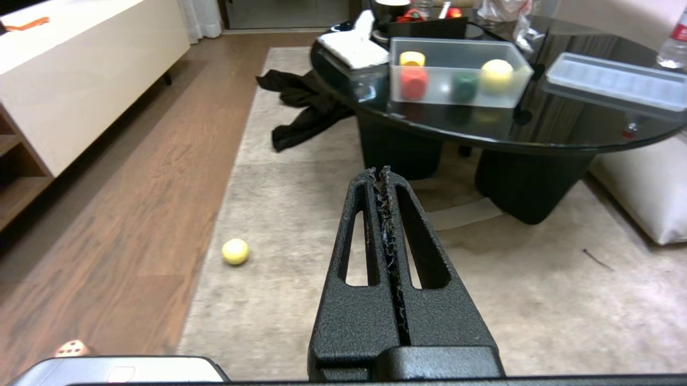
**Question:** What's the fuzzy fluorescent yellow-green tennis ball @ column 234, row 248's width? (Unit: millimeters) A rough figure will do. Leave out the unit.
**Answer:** 65

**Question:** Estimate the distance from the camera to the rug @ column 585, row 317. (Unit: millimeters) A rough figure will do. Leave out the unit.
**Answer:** 800

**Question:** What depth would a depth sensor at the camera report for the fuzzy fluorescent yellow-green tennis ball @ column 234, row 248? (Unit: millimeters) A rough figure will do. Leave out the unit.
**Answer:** 896

